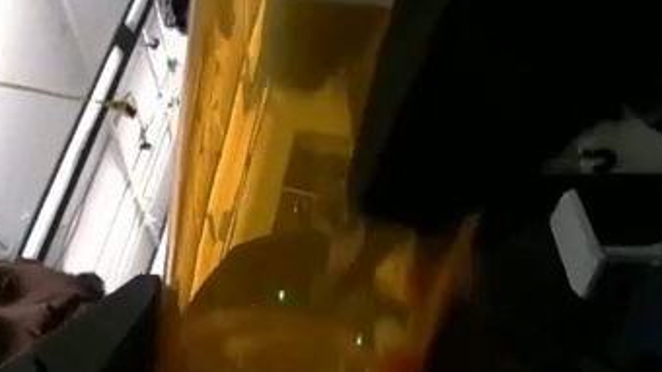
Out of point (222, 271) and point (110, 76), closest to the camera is point (222, 271).
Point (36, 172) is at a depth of 374.8 cm.
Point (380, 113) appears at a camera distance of 6.4 cm.
